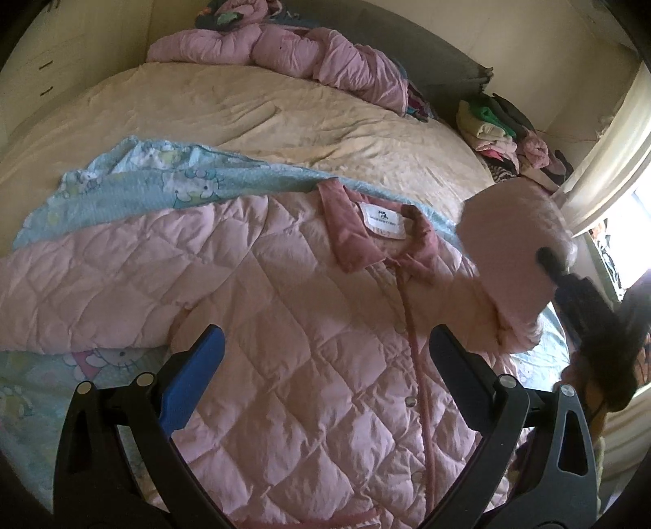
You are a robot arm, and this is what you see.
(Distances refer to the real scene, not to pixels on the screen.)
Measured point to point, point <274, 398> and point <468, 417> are 7.3 inches apart.
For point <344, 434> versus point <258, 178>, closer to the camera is point <344, 434>.
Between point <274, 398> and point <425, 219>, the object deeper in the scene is point <425, 219>.
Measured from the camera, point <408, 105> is 42.7 inches away.
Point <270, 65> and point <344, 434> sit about 51.7 inches from each other.
